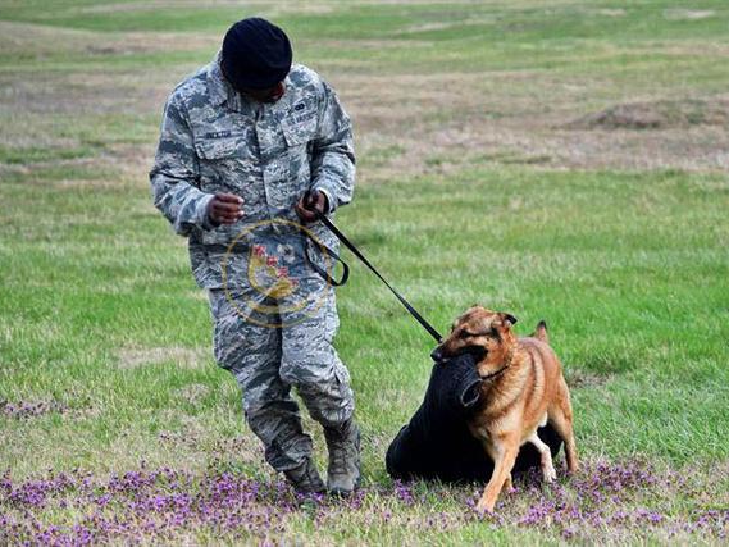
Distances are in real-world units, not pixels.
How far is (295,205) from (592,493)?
216 centimetres

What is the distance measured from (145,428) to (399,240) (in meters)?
16.1

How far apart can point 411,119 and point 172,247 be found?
38.5m

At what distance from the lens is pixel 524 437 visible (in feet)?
45.1

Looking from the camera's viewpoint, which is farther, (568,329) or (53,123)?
(53,123)

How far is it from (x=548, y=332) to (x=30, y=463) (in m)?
7.56

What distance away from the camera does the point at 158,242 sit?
112 ft

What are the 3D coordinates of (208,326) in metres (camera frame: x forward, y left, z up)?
(24.36, 1.48, -0.50)

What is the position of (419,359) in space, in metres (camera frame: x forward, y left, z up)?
(20.91, -0.45, -0.70)

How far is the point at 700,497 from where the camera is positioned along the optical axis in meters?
13.2

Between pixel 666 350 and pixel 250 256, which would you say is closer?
pixel 250 256

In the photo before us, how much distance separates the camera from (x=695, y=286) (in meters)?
25.4

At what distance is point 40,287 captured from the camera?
28.1 metres

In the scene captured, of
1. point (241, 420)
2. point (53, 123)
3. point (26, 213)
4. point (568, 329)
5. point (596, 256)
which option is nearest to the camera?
point (241, 420)

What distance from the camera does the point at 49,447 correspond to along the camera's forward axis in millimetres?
16309

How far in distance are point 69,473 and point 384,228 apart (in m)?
19.9

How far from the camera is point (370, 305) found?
83.9 feet

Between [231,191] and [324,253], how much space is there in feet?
2.10

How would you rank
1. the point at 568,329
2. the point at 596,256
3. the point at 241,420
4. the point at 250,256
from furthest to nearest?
the point at 596,256 → the point at 568,329 → the point at 241,420 → the point at 250,256

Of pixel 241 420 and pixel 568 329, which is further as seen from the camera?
pixel 568 329

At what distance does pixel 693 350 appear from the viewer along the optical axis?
2022cm

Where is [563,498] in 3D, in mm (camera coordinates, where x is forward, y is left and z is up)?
(13189, -1019, -1157)

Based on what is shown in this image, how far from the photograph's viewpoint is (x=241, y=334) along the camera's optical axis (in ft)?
43.4
